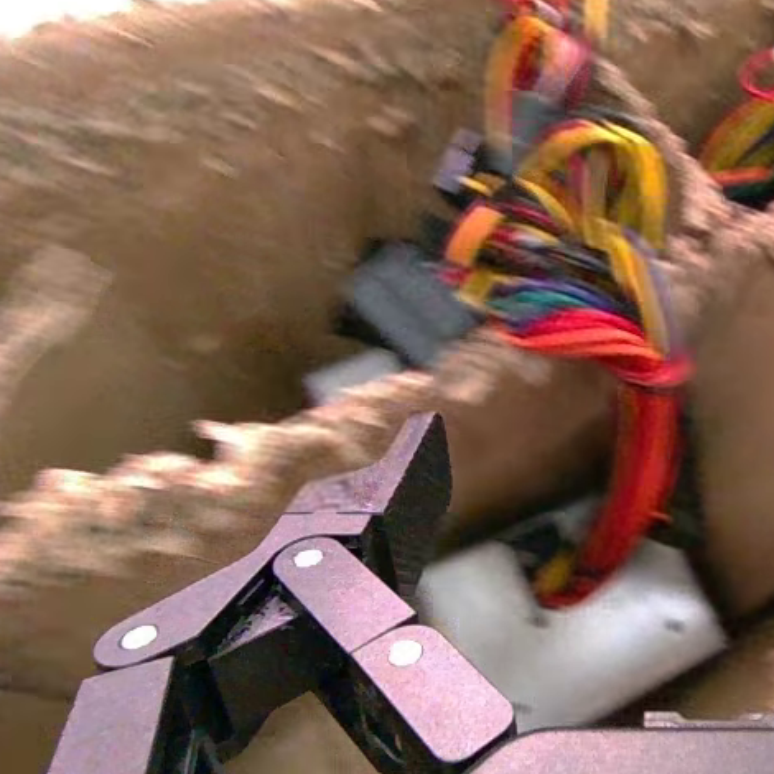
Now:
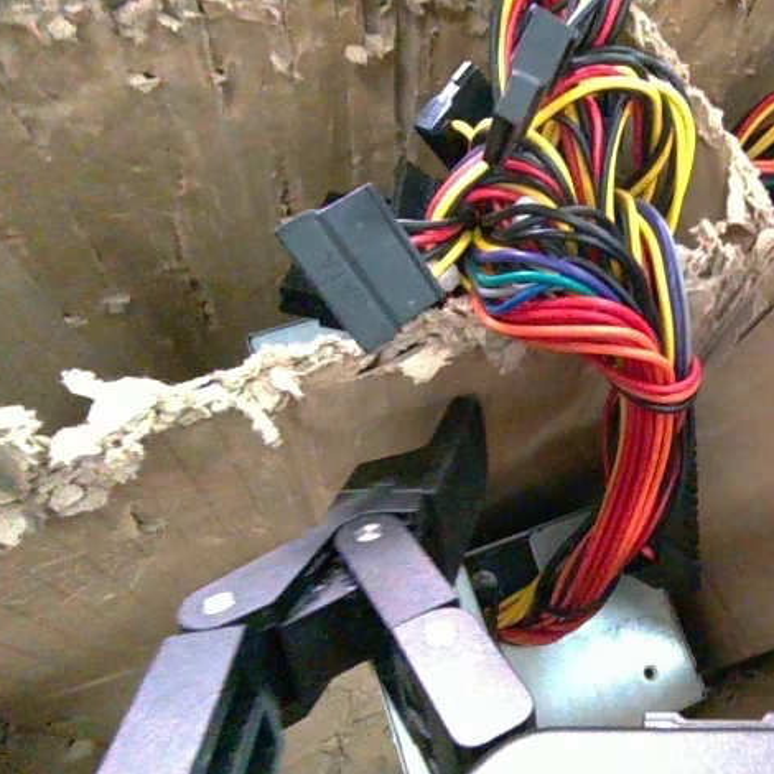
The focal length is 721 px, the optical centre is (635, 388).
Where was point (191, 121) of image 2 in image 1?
[261, 193]
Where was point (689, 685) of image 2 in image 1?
[711, 635]
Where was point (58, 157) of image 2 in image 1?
[165, 232]
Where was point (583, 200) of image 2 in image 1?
[572, 230]
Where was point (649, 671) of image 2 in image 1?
[672, 624]
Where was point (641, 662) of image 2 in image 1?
[663, 617]
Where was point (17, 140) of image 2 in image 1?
[135, 222]
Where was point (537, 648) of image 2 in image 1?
[577, 606]
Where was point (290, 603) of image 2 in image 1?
on the gripper
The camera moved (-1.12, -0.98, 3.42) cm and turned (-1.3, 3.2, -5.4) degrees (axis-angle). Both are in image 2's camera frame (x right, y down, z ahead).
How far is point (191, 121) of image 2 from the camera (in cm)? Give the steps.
In image 1: (261, 193)
Lens distortion: small
With the camera's turn undone = (261, 193) rotated by (1.3, -3.2, 5.4) degrees = (227, 131)
Disparity in x = 227 - 191 = 36 px
Pixels from centre = 227 - 635 = -408 px
Depth = (focal length * move right - pixels from centre * move ahead) / disparity = (721 * (-1.12) - (-408) * 3.42) / 36 = (-807.52 - (-1395.36)) / 36 = 587.84 / 36 = 16.3 cm
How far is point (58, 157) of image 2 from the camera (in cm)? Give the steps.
In image 1: (165, 232)
Lens distortion: too large to triangulate
Estimated depth ~ 14.7 cm
